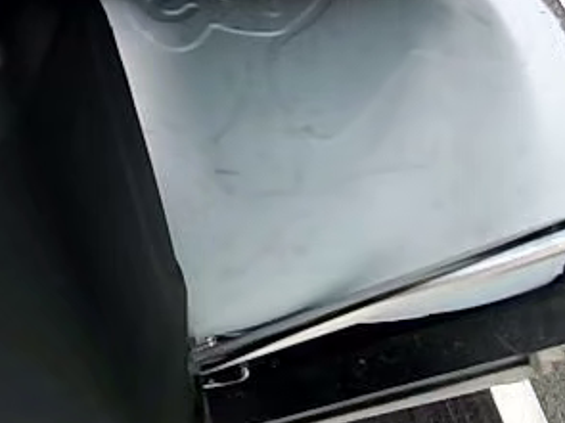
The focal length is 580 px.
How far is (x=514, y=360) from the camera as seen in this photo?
114 mm

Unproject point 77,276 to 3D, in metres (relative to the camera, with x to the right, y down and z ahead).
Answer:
(-0.020, 0.006, 0.057)

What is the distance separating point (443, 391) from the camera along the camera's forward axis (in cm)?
11.8

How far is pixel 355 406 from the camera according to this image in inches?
4.42

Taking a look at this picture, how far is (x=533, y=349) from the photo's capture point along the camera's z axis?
0.113m

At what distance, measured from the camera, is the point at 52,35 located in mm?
53

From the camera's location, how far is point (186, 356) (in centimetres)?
7.8

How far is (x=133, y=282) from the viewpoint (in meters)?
0.064

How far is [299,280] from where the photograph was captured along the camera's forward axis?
0.096 metres

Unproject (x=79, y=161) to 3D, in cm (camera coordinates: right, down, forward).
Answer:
(-2.0, -0.5, 5.6)

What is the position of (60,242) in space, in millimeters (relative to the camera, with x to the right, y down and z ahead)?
(-21, 3, 54)

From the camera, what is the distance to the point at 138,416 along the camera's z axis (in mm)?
69

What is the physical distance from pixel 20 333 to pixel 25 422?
11mm
